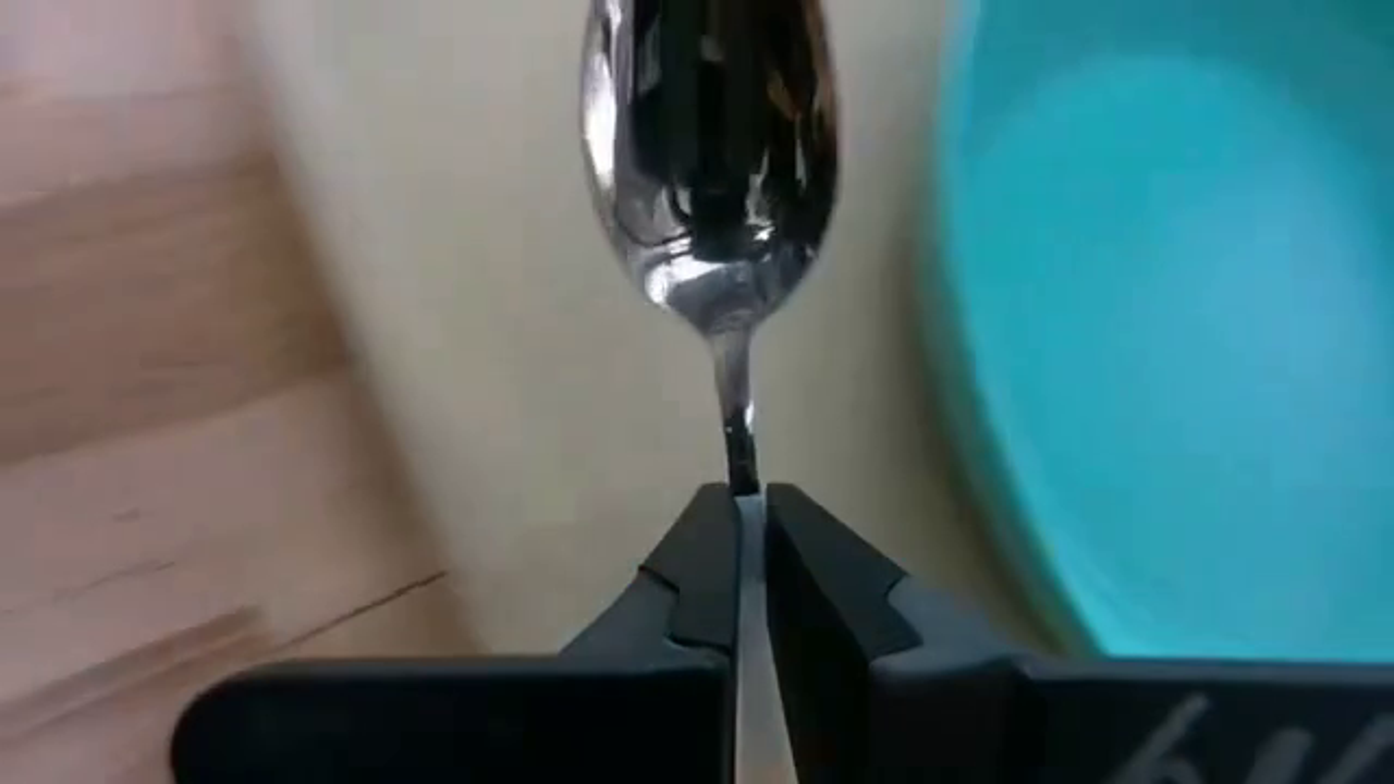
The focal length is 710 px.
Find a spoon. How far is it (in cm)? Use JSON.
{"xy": [708, 133], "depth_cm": 10.3}
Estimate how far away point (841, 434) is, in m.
0.158
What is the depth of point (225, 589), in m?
0.113
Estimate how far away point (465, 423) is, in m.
0.128
